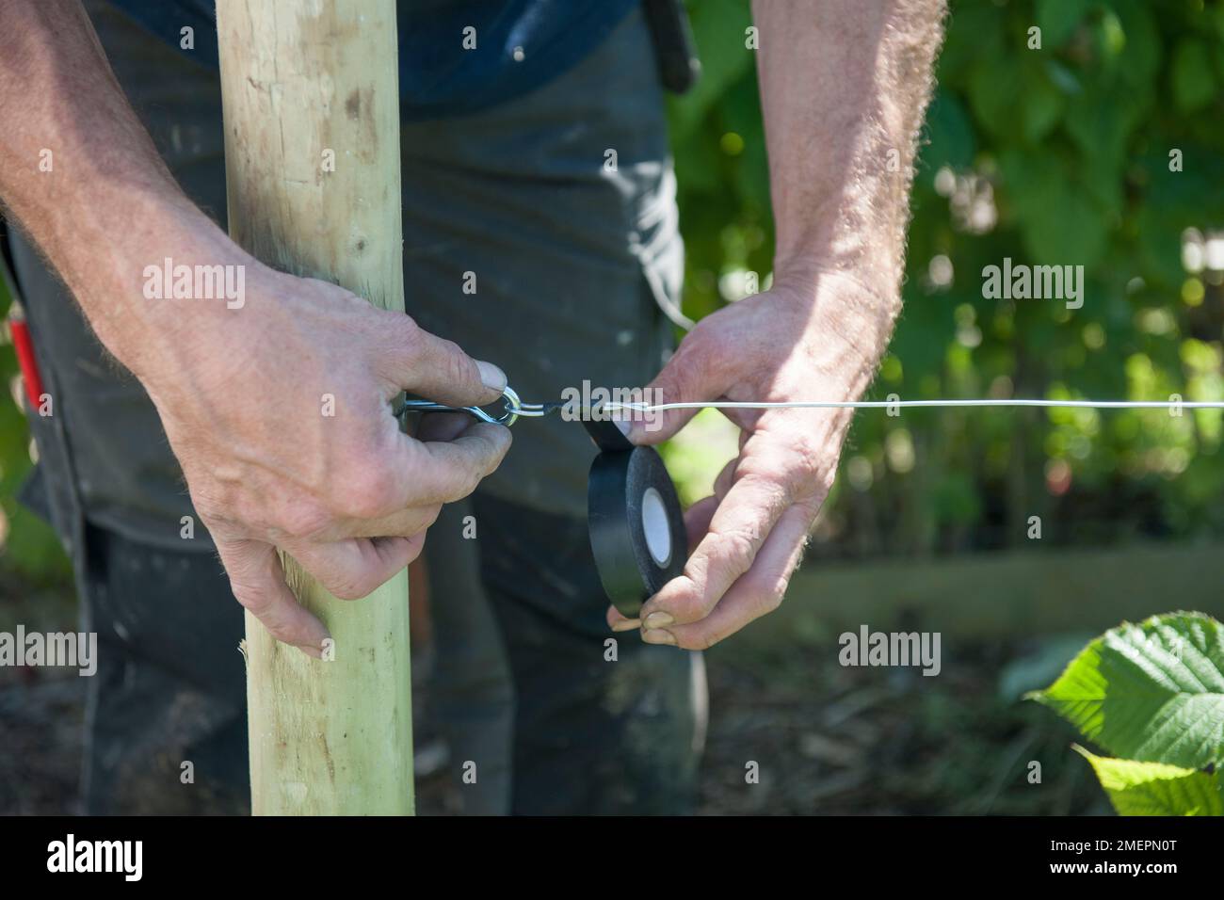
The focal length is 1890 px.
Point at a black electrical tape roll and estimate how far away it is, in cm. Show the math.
Pixel: (633, 521)
Edge pixels: (611, 423), (636, 616)
Size in the image = sqrt((636 - 611)^2 + (616 - 423)^2) = 195 px
Physical size: about 7.4 cm
Distance = focal length * physical size / size in the image = 1890 * 7.4 / 195 = 71.7 cm
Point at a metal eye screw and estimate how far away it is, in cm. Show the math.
Pixel: (478, 412)
Edge pixels: (399, 408), (551, 409)
Size in the image = sqrt((551 - 399)^2 + (409 - 408)^2) = 152 px
Physical size: about 5.8 cm
Distance = focal length * physical size / size in the image = 1890 * 5.8 / 152 = 72.1 cm
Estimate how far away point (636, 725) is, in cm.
97.3
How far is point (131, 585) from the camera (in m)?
0.91
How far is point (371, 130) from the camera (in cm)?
68.3
